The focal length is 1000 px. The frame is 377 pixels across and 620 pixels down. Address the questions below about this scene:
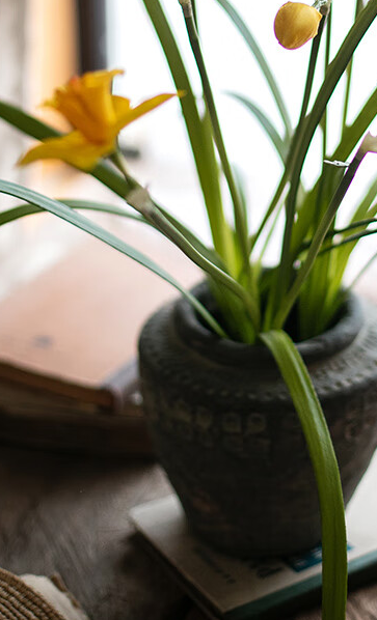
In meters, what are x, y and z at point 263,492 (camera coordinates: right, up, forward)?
(0.06, -0.15, 0.82)

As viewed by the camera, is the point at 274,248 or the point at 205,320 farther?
the point at 274,248

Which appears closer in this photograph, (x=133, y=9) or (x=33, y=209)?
(x=33, y=209)

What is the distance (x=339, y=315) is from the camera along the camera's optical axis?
34.5 inches

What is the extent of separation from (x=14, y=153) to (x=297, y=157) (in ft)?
2.99

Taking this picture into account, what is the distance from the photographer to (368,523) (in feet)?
3.14

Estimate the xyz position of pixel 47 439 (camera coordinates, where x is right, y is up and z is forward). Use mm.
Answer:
(-156, -142, 1142)

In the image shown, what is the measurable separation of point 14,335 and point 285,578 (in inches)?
17.0

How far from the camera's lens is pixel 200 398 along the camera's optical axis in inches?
31.2

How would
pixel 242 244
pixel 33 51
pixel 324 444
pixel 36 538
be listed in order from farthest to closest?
pixel 33 51 → pixel 36 538 → pixel 242 244 → pixel 324 444

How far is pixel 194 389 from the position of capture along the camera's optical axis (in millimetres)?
795

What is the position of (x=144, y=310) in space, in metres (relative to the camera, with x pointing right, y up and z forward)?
(-0.05, 0.00, 1.22)

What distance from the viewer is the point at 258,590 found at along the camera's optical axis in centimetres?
89

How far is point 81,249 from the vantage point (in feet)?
4.48

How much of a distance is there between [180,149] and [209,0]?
0.89ft

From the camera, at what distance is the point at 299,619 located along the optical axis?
0.90 meters

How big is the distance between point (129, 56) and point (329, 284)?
107 cm

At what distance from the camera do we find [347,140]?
2.48 feet

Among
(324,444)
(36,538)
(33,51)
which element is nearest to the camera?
(324,444)

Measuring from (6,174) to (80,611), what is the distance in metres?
0.81

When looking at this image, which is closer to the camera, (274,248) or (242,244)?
(242,244)

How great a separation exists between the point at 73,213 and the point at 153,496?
1.49 feet

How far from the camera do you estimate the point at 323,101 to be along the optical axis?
2.23ft
